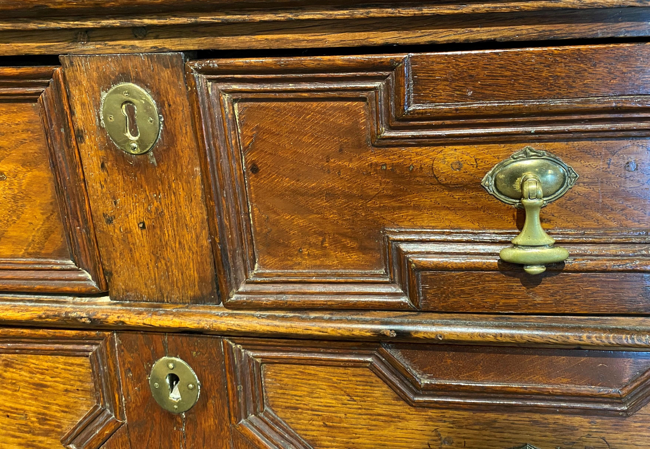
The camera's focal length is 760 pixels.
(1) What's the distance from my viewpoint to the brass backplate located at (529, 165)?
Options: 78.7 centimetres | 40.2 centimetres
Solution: 40.2 centimetres
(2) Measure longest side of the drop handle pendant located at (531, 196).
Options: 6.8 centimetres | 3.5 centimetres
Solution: 6.8 centimetres
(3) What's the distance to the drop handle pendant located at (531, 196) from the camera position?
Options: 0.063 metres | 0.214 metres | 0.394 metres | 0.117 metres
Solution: 0.394 metres
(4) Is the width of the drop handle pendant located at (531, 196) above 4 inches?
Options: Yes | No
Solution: No
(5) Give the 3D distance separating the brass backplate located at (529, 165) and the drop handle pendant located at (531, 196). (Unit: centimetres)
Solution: 1.8 centimetres.
